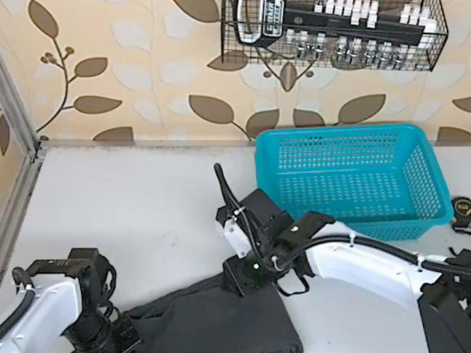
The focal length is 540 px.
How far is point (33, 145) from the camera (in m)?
1.25
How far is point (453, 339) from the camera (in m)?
0.54
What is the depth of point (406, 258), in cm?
60.0
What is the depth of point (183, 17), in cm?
101.6
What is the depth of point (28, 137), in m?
1.23
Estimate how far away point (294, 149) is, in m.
1.14
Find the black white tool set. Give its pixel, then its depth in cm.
(262, 16), 86.6 cm
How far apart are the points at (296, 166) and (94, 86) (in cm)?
46.3
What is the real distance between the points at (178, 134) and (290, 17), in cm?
46.5
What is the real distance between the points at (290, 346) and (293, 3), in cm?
55.0
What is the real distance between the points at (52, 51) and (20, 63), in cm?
7.7
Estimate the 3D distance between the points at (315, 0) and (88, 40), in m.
0.47
